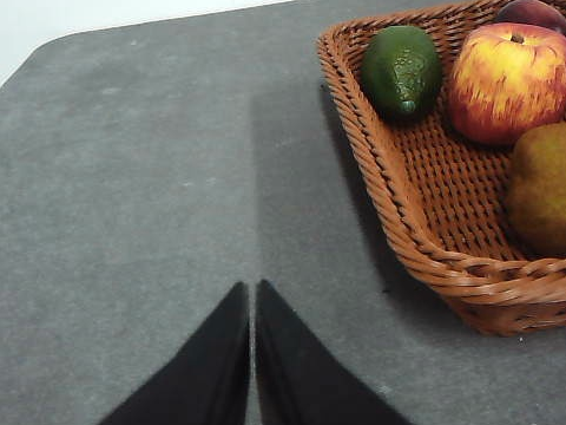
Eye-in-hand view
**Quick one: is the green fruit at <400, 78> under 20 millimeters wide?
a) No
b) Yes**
a)

